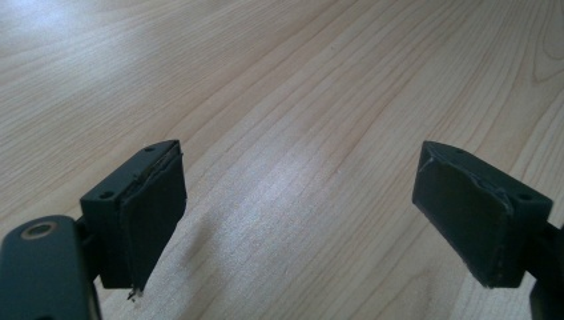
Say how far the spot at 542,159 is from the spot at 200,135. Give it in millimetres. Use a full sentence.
The distance of the spot at 542,159 from the spot at 200,135 is about 173 mm.
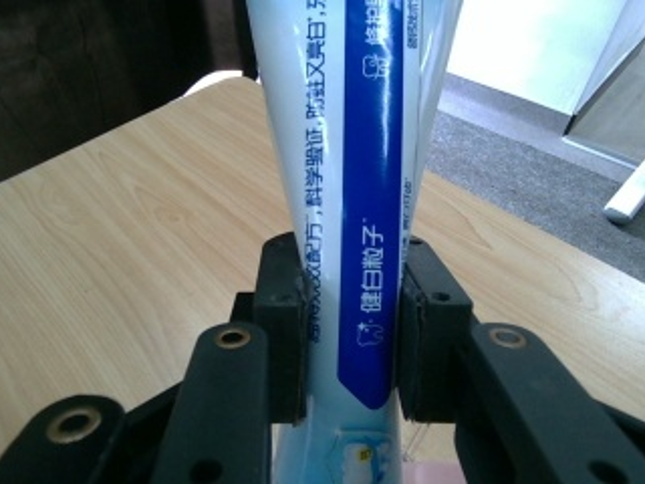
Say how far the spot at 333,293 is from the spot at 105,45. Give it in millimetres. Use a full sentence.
The distance of the spot at 333,293 from the spot at 105,45 is about 1329 mm.
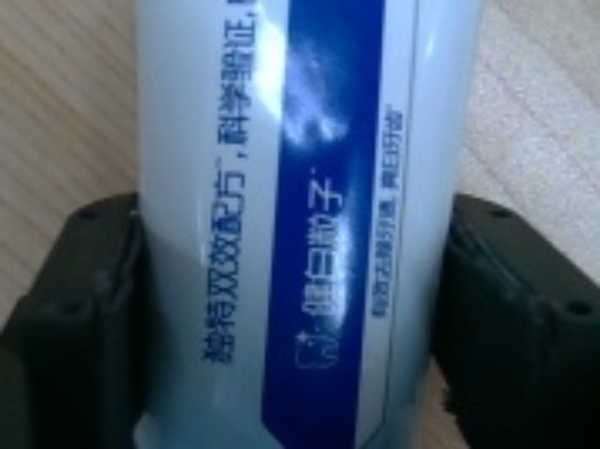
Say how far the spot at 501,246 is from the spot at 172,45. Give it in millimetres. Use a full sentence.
The distance of the spot at 501,246 from the spot at 172,45 is about 42 mm.
